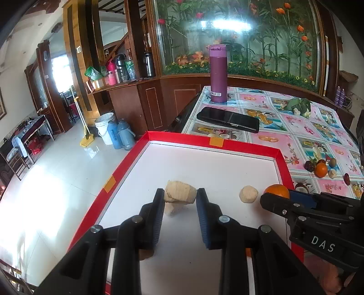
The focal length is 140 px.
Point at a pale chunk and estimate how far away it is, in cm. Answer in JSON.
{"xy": [180, 192], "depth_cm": 11.5}
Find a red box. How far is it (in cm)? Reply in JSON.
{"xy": [214, 142], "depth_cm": 24.3}
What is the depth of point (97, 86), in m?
1.377
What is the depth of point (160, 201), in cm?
10.1
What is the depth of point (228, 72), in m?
1.105
